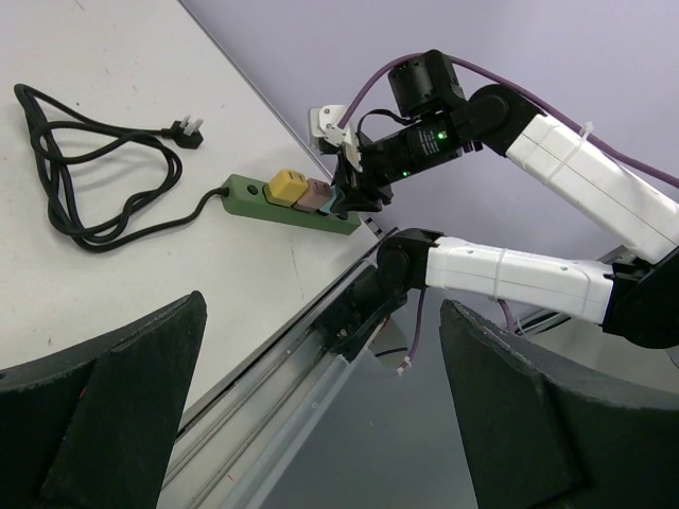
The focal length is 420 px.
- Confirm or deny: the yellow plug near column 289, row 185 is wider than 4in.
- no
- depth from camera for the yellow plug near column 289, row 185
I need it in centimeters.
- 53.8cm
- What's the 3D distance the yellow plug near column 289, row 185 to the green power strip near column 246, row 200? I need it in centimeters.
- 5.8cm
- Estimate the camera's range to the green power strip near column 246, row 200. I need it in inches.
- 20.9in
